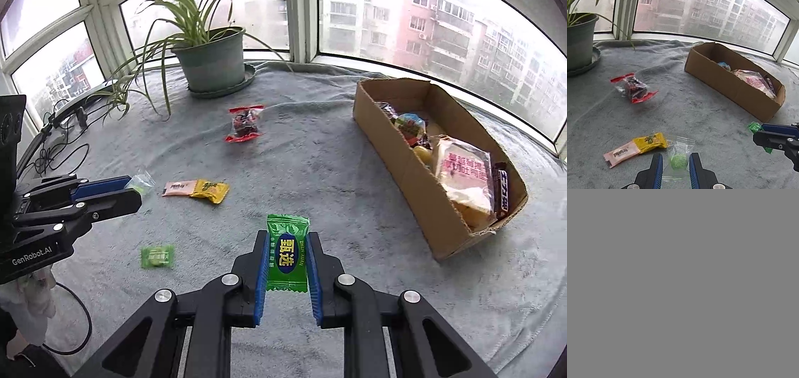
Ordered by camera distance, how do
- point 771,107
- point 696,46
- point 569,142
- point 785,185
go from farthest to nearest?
point 696,46 > point 771,107 > point 785,185 > point 569,142

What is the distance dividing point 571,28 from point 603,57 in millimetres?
148

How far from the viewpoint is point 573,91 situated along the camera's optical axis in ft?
0.813

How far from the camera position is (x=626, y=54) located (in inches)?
15.79

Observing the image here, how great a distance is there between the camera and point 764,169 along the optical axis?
0.747 feet

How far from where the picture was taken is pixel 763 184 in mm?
201

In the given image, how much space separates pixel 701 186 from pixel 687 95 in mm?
259

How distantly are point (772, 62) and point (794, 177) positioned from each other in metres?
0.766

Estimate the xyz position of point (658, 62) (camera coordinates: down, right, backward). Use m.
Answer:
(-0.085, -0.064, -0.408)

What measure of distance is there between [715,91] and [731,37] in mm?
424

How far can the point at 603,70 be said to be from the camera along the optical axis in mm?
322

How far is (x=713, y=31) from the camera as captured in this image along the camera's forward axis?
0.621 meters

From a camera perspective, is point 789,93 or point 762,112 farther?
point 789,93

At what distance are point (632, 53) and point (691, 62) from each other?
0.166m

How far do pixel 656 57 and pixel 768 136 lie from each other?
35.0 cm

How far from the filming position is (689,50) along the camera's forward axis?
20.64 inches

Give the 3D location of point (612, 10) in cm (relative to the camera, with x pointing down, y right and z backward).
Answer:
(-27.0, -21.2, -41.0)

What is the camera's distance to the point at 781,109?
0.410 metres

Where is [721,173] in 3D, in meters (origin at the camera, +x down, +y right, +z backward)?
(0.112, 0.057, -0.204)

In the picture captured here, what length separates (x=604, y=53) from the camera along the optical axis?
0.381 meters

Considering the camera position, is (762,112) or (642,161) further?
(762,112)

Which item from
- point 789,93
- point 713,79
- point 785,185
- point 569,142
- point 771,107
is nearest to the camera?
point 569,142

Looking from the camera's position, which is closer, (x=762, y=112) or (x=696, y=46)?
(x=762, y=112)
